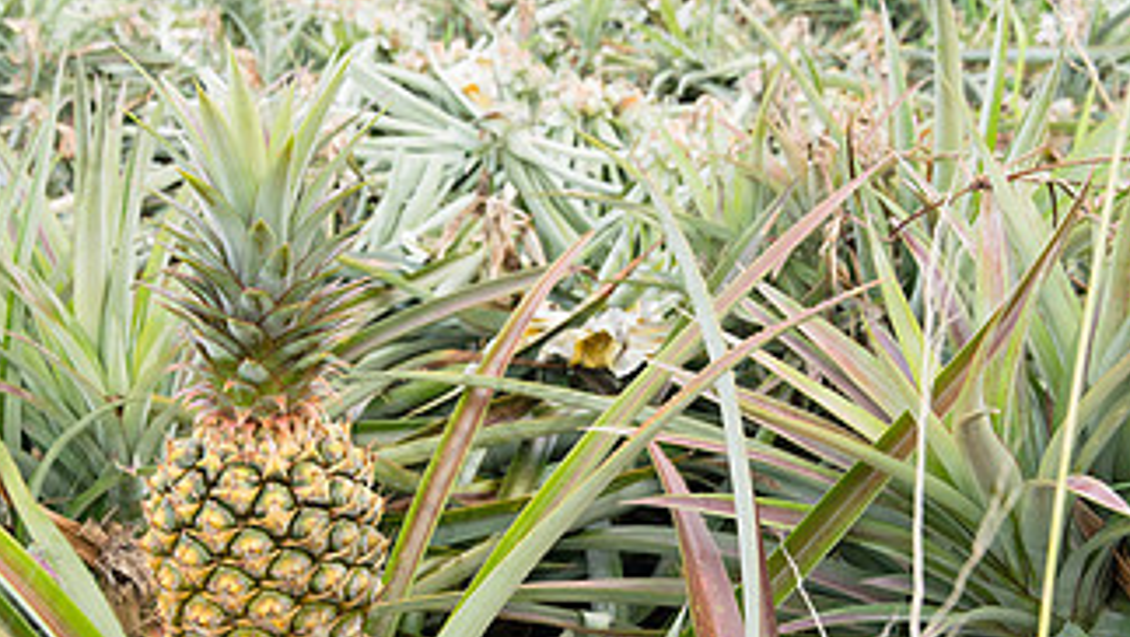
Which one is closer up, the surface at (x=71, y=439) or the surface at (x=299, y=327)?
the surface at (x=299, y=327)

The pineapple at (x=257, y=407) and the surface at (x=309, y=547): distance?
80 millimetres

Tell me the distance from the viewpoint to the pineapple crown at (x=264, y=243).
629 millimetres

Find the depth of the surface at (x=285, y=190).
639 millimetres

